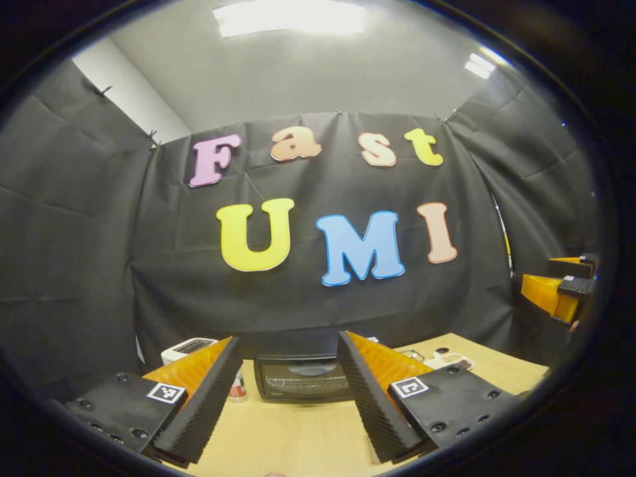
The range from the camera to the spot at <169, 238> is 842 mm.
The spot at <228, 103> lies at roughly 1771 mm from the camera.
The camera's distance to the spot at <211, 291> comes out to 802 mm.
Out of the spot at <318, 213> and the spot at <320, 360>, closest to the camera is the spot at <320, 360>.
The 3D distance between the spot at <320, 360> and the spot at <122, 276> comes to 939 mm.
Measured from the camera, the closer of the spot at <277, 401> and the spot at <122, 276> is the spot at <277, 401>.
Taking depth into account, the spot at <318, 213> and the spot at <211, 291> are 610 mm apart.
